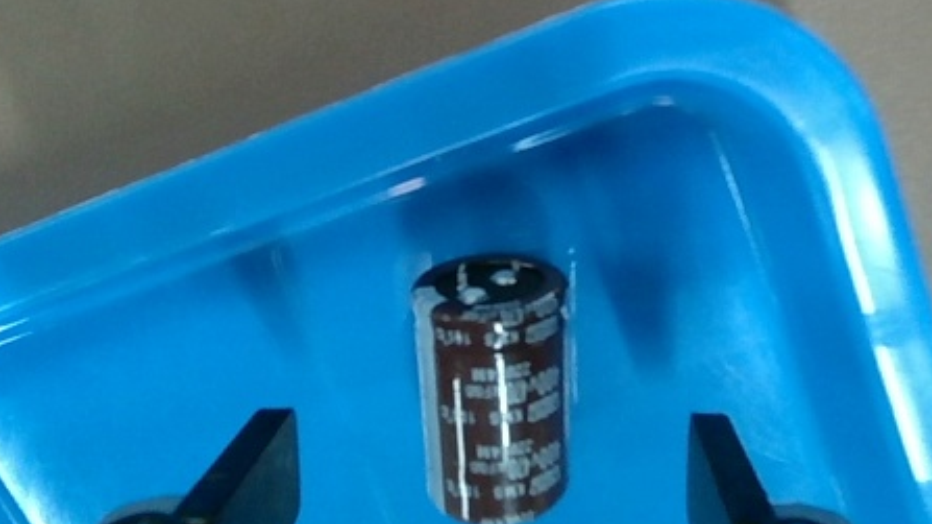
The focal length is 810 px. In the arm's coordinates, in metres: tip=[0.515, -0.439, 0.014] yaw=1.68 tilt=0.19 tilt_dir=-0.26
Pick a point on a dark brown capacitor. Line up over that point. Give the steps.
Dark brown capacitor: pixel (493, 391)
Going straight down, the gripper lands at: (491, 469)
Offset right in the image ≈ 0.002 m
Offset up in the image ≈ 0.024 m
Image right, in the arm's axes = (cos(yaw), sin(yaw)) = (cos(1.68), sin(1.68)) = (-0.109, 0.994)
Image up, in the arm's axes = (-sin(yaw), cos(yaw)) = (-0.994, -0.109)
Move = offset right · image right + offset up · image up = 0.002 · (-0.109, 0.994) + 0.024 · (-0.994, -0.109) = (-0.024, -0.001) m
New position = tip + move = (0.515, -0.439) + (-0.024, -0.001) = (0.491, -0.440) m
Distance to move = √((-0.024)² + (-0.001)²) = 0.024 m
Lined up before moving (within 0.02 m)? 0.024 ≥ 0.02, so no
